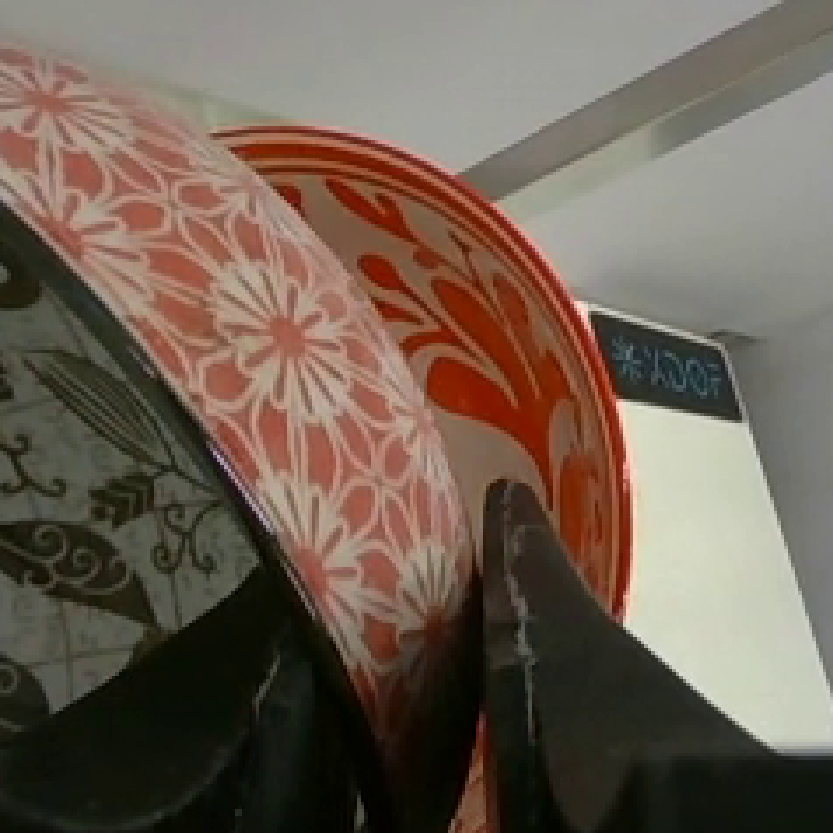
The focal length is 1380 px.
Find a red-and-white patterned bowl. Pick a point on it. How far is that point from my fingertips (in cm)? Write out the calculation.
Where the fingertips would meet: at (426, 515), depth ~ 14.9 cm
Red-and-white patterned bowl: at (477, 309), depth ~ 21.0 cm
Ahead = object depth - fingertip depth = 21.0 - 14.9 = 6.1 cm
Right of the fingertips ~ 0.5 cm
Down from the fingertips ~ -2.5 cm
Straight-line distance = sqrt(ahead**2 + right**2 + down**2) = sqrt(6.1**2 + 0.5**2 + (-2.5)**2) = 6.6 cm
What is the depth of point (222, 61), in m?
0.33
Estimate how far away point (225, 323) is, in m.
0.10
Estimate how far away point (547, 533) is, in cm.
12.6
